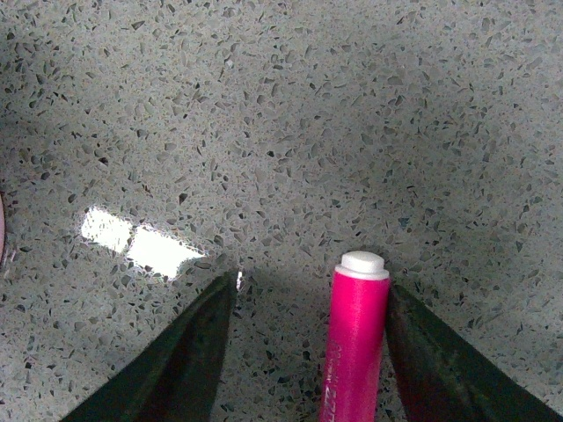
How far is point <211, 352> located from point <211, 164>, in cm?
4.8 cm.
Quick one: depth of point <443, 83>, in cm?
10.0 cm.
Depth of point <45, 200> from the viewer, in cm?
9.3 cm.
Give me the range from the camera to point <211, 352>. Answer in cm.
7.8 cm.
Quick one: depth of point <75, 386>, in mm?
95 mm.
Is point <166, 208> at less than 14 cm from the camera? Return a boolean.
True
